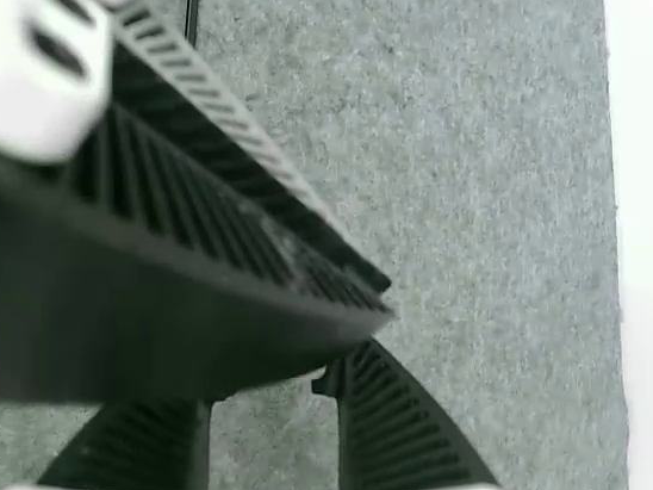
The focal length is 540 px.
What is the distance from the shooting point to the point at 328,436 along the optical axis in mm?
305

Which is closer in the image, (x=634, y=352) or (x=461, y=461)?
(x=461, y=461)

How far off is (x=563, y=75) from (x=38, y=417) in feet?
1.314

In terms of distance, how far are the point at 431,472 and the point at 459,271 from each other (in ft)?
0.911

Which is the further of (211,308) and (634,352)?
(634,352)

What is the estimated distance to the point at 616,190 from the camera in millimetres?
442

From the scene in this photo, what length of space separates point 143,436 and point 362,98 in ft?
0.856

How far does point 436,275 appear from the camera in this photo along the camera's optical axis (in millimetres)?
345

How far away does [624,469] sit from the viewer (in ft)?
1.475

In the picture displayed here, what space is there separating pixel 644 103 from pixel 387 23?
23.2cm

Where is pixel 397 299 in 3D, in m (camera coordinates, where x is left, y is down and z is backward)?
(-0.043, 0.033, -0.328)

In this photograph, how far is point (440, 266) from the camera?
0.346 metres

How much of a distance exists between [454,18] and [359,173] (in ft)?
0.417

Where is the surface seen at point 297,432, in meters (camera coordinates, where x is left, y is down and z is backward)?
(0.016, 0.103, -0.295)

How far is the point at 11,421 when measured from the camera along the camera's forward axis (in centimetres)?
22.5

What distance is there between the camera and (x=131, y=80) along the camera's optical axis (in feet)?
0.217

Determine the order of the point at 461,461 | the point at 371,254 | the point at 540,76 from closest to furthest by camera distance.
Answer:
the point at 461,461, the point at 371,254, the point at 540,76

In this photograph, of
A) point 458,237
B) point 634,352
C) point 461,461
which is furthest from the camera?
point 634,352

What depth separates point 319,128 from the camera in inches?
11.80

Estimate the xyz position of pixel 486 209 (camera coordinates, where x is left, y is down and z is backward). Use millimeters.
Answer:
(-109, -24, -367)

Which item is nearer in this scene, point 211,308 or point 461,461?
point 211,308

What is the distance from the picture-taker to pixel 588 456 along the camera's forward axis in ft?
1.391

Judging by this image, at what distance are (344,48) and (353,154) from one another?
0.197 feet
